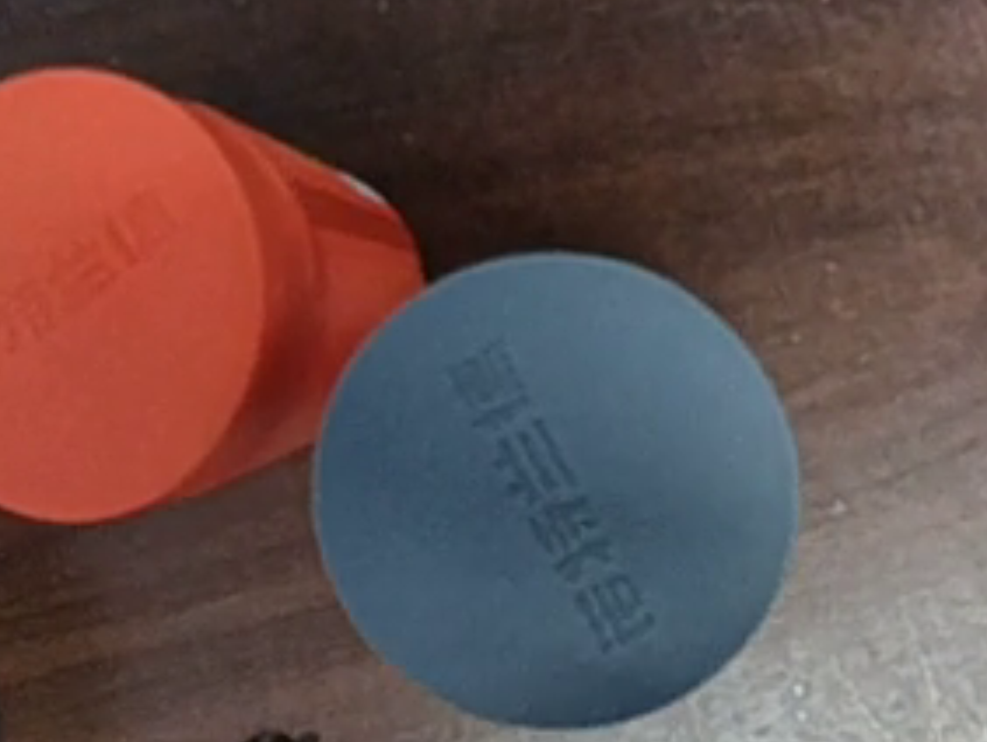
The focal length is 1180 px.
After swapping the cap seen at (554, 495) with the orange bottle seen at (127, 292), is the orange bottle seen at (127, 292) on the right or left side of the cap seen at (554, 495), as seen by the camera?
right
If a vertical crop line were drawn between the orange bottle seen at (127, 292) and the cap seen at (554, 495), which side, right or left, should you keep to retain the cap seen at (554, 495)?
right
